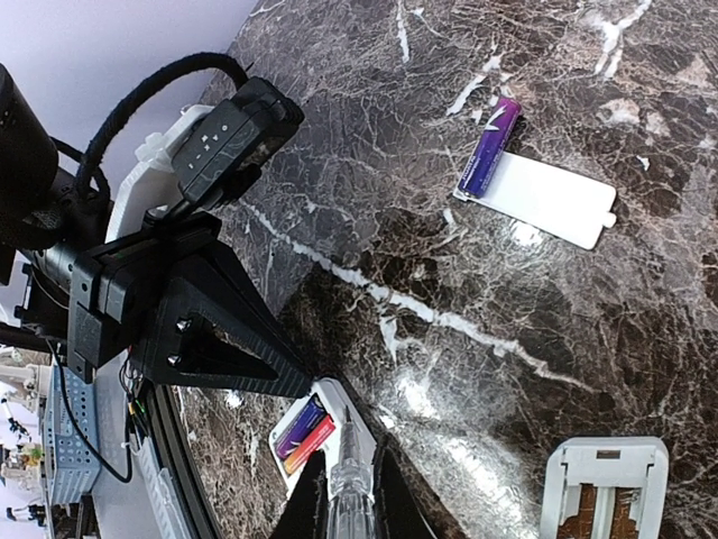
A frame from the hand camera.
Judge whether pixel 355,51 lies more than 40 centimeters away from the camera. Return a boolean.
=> false
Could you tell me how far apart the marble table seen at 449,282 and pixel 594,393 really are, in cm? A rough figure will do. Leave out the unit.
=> 7
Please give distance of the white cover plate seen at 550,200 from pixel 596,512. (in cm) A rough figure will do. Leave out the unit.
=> 10
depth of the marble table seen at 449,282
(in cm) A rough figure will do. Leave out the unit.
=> 15
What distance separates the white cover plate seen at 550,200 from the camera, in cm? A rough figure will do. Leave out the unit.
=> 12
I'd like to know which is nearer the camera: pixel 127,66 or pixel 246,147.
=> pixel 246,147
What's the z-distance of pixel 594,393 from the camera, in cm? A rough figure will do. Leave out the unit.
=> 10
